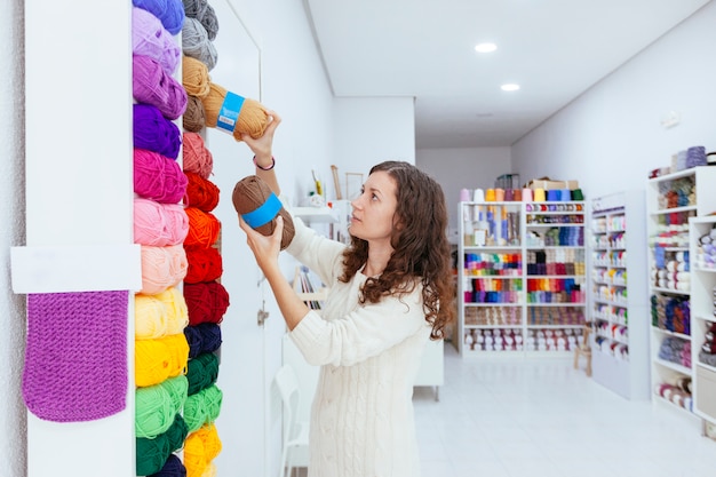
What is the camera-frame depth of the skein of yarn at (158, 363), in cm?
76.4
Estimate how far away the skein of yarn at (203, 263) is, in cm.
105.2
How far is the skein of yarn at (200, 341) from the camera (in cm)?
107.3
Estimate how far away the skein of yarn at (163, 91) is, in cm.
79.3
